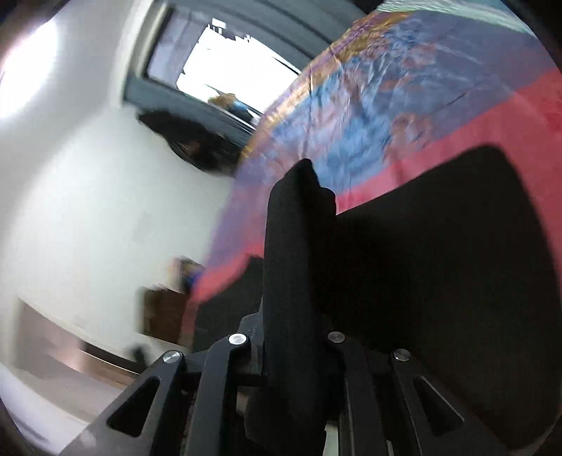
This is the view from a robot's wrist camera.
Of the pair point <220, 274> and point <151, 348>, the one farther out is point <151, 348>.
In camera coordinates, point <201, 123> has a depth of 90 inches.
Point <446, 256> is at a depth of 5 inches.
